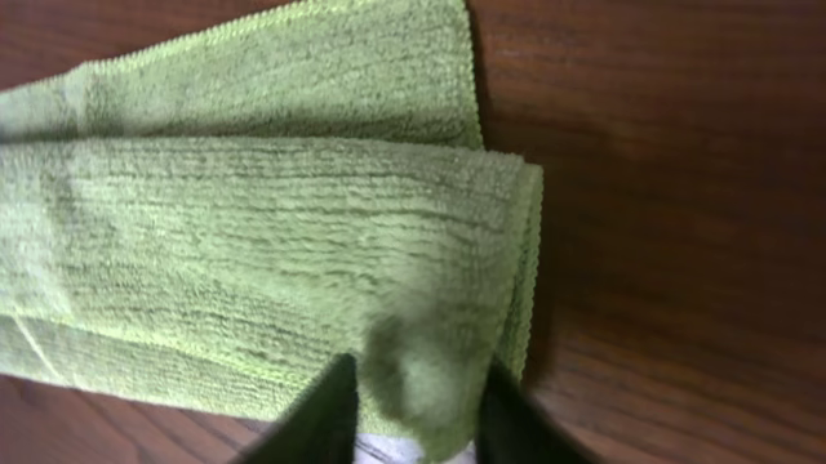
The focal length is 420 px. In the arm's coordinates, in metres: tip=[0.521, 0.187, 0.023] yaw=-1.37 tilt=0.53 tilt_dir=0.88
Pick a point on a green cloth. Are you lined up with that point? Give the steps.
Green cloth: pixel (265, 218)
Going straight down, the gripper lands at: (408, 383)
Error right in the image ≈ -0.041 m
Error up in the image ≈ 0.037 m
Image right, in the arm's axes = (cos(yaw), sin(yaw)) = (cos(-1.37), sin(-1.37)) = (0.199, -0.980)
Image up, in the arm's axes = (-sin(yaw), cos(yaw)) = (0.980, 0.199)
Move = error right × image right + error up × image up = -0.041 × (0.199, -0.980) + 0.037 × (0.980, 0.199) = (0.028, 0.048) m
Goal = tip + move = (0.521, 0.187) + (0.028, 0.048) = (0.549, 0.235) m
Length of the move = √(0.028² + 0.048²) = 0.056 m
Lined up (within 0.02 m)? 0.056 ≥ 0.02, so no
